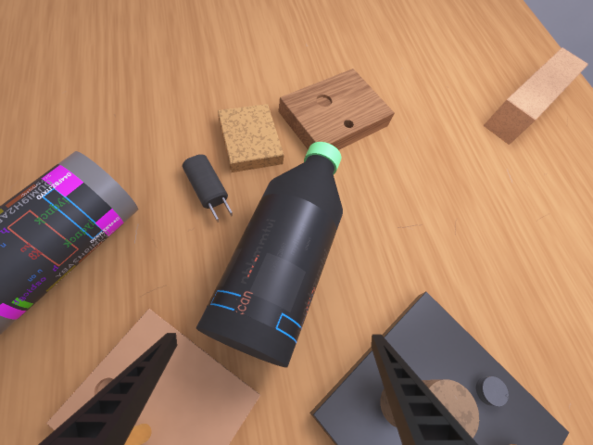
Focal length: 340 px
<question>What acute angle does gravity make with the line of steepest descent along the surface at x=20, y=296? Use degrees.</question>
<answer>13 degrees</answer>
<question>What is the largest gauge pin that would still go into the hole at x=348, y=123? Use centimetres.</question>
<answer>1.0 centimetres</answer>
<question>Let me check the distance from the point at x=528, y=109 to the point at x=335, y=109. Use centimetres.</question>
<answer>19.6 centimetres</answer>
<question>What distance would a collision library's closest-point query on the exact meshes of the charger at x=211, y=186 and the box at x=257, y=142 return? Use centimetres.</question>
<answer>1.5 centimetres</answer>
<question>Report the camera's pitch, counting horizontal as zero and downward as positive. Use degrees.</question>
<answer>64 degrees</answer>
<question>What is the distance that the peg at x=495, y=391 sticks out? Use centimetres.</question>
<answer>0.8 centimetres</answer>
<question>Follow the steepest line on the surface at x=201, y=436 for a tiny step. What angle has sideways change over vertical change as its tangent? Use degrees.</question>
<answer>90 degrees</answer>
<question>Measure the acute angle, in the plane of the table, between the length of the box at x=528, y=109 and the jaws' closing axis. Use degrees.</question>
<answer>44 degrees</answer>
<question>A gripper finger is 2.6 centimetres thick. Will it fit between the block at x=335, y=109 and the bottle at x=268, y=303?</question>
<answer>No</answer>
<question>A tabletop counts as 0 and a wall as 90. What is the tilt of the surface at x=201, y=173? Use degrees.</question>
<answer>1 degree</answer>
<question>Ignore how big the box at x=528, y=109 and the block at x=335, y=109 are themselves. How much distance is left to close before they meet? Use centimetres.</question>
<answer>11.4 centimetres</answer>
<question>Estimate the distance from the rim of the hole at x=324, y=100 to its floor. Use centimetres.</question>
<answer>0.4 centimetres</answer>
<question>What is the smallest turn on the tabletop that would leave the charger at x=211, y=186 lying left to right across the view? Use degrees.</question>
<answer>60 degrees</answer>
